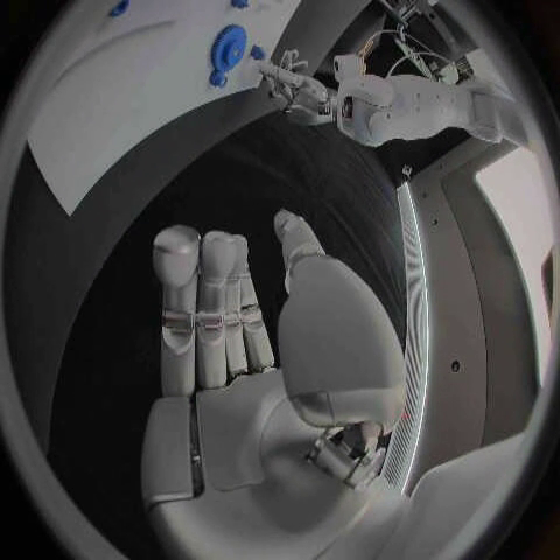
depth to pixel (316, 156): 101 centimetres
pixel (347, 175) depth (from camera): 116 centimetres
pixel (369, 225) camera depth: 111 centimetres
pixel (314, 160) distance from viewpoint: 98 centimetres
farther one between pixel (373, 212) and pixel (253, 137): Pixel (373, 212)
